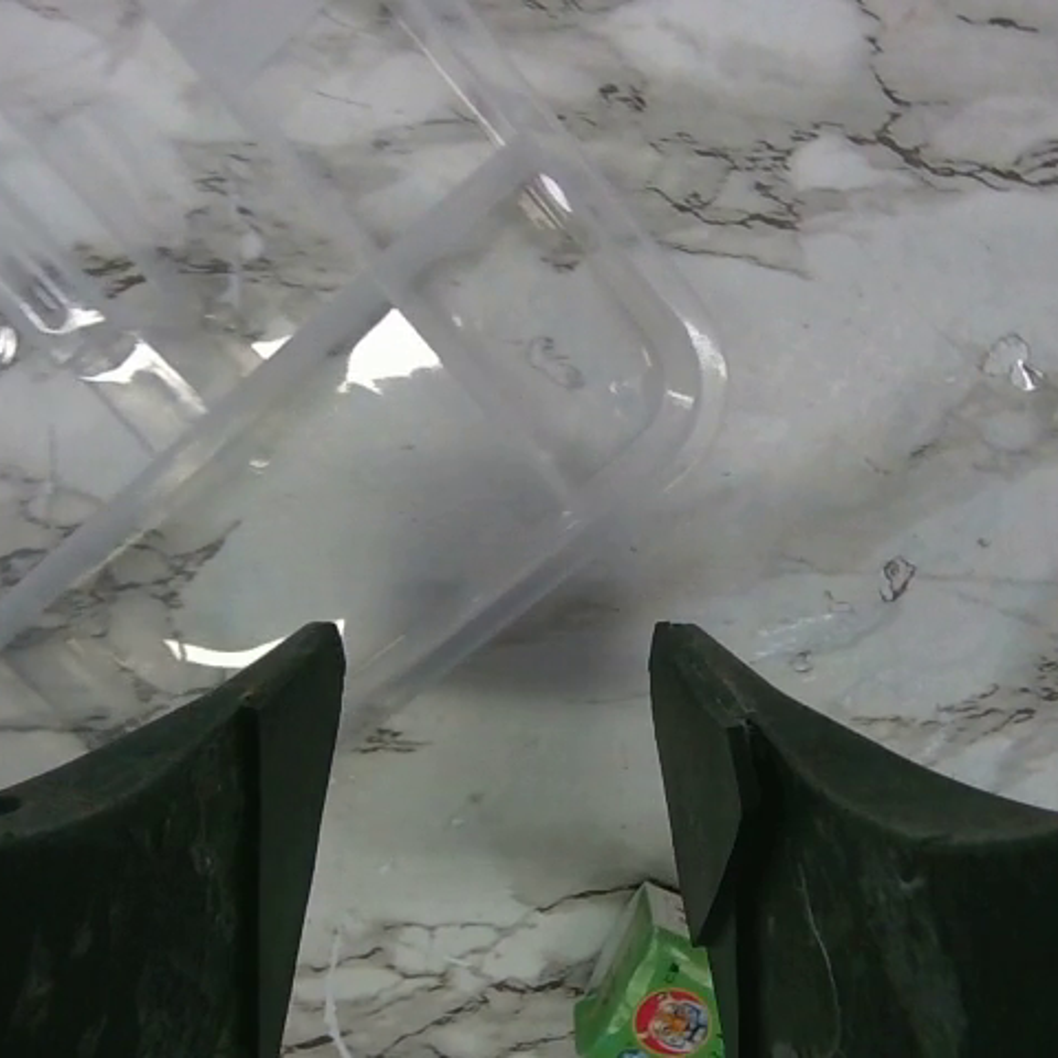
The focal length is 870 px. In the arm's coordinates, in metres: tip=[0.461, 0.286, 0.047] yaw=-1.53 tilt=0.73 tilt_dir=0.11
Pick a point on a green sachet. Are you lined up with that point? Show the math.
Green sachet: at (653, 1003)
Going straight down, the gripper lands at: (506, 605)
Gap right in the image ≈ 0.030 m
Gap up in the image ≈ -0.075 m
Image right, in the arm's axes = (cos(yaw), sin(yaw)) = (cos(-1.53), sin(-1.53)) = (0.041, -0.999)
Image up, in the arm's axes = (-sin(yaw), cos(yaw)) = (0.999, 0.041)
Move = gap right × image right + gap up × image up = 0.030 × (0.041, -0.999) + (-0.075) × (0.999, 0.041) = (-0.074, -0.033) m
New position = tip + move = (0.461, 0.286) + (-0.074, -0.033) = (0.387, 0.253) m
Length of the move = √((-0.074)² + (-0.033)²) = 0.081 m
Lined up (within 0.02 m)? 0.081 ≥ 0.02, so no
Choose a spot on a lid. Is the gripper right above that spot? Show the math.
Lid: at (466, 419)
Going straight down, the gripper lands at: (506, 605)
Gap right in the image ≈ -0.008 m
Gap up in the image ≈ 0.036 m
Image right, in the arm's axes = (cos(yaw), sin(yaw)) = (cos(-1.53), sin(-1.53)) = (0.041, -0.999)
Image up, in the arm's axes = (-sin(yaw), cos(yaw)) = (0.999, 0.041)
Move = gap right × image right + gap up × image up = -0.008 × (0.041, -0.999) + 0.036 × (0.999, 0.041) = (0.036, 0.009) m
New position = tip + move = (0.461, 0.286) + (0.036, 0.009) = (0.497, 0.295) m
Length of the move = √(0.036² + 0.009²) = 0.037 m
Lined up (within 0.02 m)? 0.037 ≥ 0.02, so no
